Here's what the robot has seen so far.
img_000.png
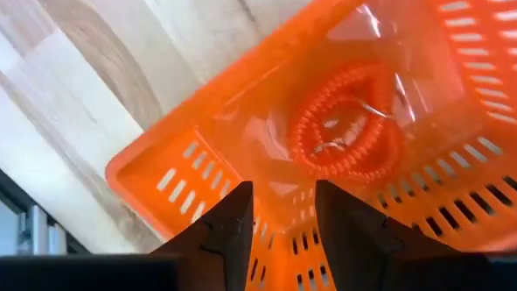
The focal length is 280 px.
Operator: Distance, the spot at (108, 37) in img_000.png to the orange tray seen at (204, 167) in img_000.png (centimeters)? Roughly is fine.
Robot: approximately 8 centimeters
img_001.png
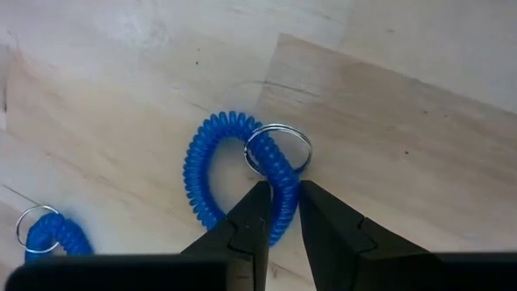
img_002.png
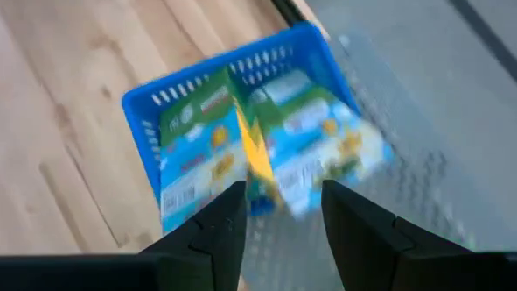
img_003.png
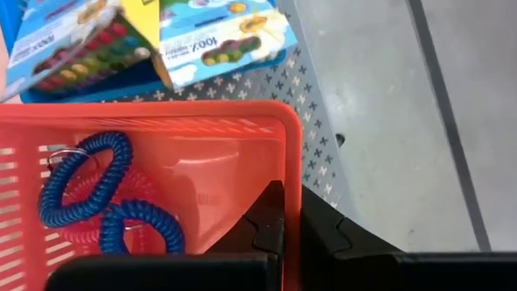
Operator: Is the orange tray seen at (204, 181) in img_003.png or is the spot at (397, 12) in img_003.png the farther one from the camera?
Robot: the spot at (397, 12) in img_003.png
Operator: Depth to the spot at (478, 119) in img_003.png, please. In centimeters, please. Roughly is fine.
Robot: approximately 155 centimeters
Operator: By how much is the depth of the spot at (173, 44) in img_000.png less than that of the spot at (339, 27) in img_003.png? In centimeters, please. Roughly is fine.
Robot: 124 centimeters
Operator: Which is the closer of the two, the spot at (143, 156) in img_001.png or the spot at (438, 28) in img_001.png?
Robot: the spot at (438, 28) in img_001.png
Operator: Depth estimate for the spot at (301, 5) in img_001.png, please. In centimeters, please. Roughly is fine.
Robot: approximately 10 centimeters
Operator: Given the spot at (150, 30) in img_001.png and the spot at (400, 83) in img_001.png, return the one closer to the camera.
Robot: the spot at (400, 83) in img_001.png
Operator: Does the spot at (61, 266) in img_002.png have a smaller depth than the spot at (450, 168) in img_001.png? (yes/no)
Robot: yes
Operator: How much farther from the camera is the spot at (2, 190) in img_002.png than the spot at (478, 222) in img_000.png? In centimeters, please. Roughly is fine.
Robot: 28 centimeters
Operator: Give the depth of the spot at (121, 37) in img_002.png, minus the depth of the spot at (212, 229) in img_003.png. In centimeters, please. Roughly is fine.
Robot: 26 centimeters
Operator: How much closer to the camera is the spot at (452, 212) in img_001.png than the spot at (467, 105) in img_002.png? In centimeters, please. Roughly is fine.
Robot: 122 centimeters
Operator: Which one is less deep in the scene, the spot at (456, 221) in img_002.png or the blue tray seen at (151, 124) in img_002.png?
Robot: the blue tray seen at (151, 124) in img_002.png
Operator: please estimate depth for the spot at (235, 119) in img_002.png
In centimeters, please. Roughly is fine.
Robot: approximately 20 centimeters
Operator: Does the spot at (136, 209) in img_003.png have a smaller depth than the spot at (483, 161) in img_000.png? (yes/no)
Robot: no
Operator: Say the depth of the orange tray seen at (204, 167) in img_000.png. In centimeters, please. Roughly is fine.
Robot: approximately 15 centimeters
